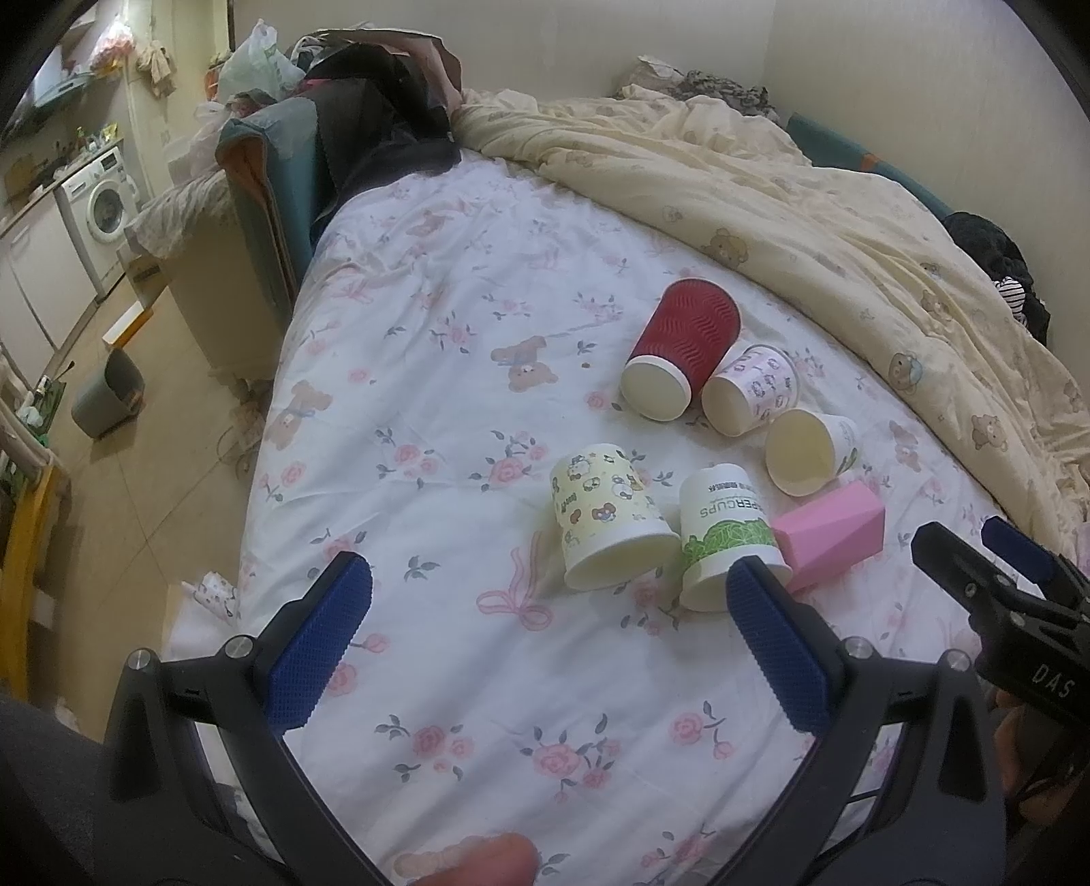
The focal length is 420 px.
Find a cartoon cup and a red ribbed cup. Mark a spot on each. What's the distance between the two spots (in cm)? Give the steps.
Cartoon cup: pixel (614, 530), depth ≈ 21.2 cm
Red ribbed cup: pixel (694, 324), depth ≈ 33.8 cm
Gap across the image ≈ 17.2 cm
Depth gap = 33.8 - 21.2 = 12.6 cm
Distance = sqrt(gap across the image^2 + depth gap^2) = sqrt(17.2^2 + 12.6^2) = 21.3 cm
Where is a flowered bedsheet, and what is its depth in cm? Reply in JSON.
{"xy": [471, 312], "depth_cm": 39.7}
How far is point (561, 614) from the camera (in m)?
0.24
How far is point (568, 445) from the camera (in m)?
0.32
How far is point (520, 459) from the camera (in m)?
0.31
